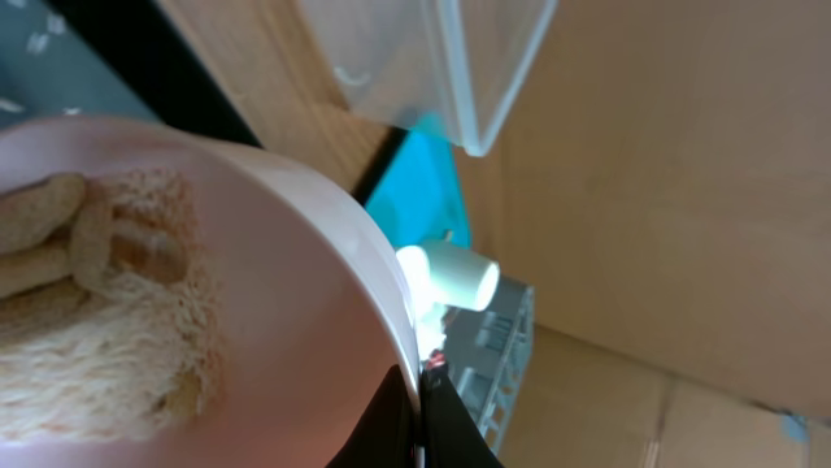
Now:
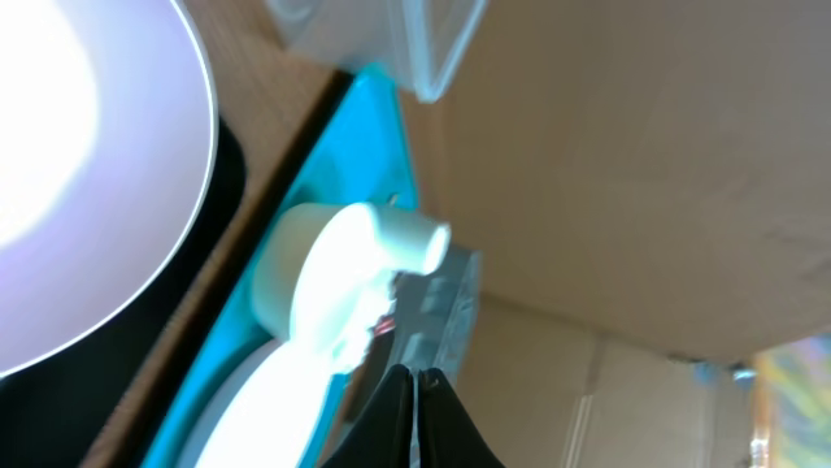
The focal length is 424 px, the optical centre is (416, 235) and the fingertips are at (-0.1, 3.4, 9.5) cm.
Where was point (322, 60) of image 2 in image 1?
[381, 117]
